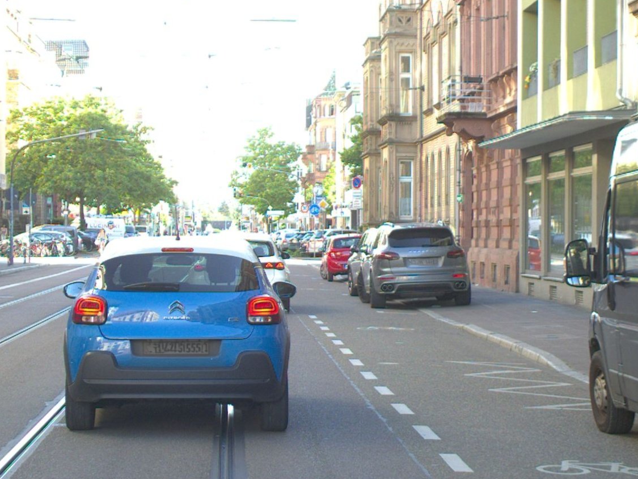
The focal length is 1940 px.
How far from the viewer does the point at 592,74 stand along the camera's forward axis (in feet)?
125

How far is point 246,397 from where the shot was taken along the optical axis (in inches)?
546

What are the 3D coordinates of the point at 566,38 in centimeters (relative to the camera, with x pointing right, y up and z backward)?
(518, 419, -4103)

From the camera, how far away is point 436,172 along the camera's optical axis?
6824 cm

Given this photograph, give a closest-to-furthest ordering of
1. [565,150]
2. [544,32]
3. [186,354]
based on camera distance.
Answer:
[186,354]
[565,150]
[544,32]

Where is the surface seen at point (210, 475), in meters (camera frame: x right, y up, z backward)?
(-0.68, -1.47, -12.14)

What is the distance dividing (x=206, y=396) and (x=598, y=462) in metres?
2.77

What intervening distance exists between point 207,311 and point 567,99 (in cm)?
2707

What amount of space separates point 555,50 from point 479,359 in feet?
61.4

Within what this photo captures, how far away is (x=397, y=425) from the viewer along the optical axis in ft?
50.9

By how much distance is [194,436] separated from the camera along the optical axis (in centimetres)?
1438

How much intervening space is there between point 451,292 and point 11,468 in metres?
26.5

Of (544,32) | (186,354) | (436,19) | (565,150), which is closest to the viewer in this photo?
(186,354)

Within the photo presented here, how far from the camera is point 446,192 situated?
220 ft

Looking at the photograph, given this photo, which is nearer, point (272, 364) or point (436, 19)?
point (272, 364)

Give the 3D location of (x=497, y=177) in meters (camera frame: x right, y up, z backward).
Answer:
(4.84, 1.65, -52.78)

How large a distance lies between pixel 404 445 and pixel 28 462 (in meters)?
2.80

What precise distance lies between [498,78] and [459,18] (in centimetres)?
1228

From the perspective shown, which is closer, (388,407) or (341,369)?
(388,407)

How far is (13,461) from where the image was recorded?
12871 millimetres

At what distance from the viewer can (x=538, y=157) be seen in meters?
44.4

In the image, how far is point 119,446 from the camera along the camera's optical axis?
1363 centimetres

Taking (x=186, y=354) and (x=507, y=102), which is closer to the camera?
(x=186, y=354)
